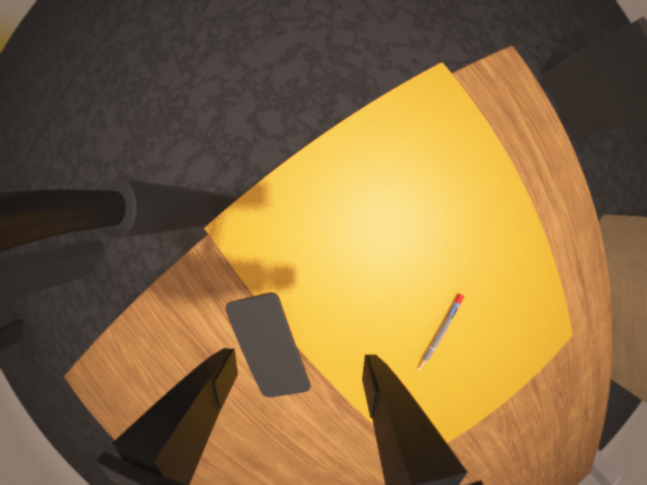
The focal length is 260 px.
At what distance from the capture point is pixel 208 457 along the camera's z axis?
0.370 meters

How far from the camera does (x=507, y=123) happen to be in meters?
0.297

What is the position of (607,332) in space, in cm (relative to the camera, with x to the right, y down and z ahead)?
(68.5, 21.8, 33.8)

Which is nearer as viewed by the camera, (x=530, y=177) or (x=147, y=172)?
(x=530, y=177)

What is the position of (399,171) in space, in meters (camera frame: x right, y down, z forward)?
(0.094, -0.088, 0.309)

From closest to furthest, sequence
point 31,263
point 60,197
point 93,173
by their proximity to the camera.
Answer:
1. point 60,197
2. point 31,263
3. point 93,173

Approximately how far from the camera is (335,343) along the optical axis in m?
0.334

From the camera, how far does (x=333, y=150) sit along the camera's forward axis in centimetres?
30.7

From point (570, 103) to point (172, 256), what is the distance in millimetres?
2017

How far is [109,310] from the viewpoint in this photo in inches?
39.26

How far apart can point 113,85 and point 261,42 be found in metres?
0.813

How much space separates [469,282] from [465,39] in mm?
1211

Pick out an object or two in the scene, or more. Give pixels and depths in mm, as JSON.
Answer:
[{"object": "phone", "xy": [268, 345], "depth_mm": 327}, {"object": "pencil", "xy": [443, 329], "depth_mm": 322}]

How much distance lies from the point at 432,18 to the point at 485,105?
3.367 ft

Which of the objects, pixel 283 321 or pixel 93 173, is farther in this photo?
pixel 93 173

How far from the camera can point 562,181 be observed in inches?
12.00

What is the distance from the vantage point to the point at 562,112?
852 millimetres

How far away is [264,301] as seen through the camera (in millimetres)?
320
